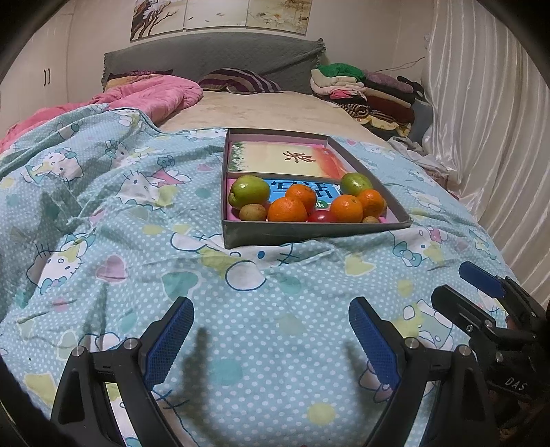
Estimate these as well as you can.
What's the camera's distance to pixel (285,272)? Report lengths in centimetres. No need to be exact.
18
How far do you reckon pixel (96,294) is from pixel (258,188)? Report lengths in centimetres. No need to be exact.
19
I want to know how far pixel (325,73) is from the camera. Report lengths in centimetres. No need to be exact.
137
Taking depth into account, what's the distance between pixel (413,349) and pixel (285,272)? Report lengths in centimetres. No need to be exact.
13
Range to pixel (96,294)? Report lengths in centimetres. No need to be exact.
13
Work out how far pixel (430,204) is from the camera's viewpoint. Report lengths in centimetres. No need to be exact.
29
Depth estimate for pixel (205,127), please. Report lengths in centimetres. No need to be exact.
48
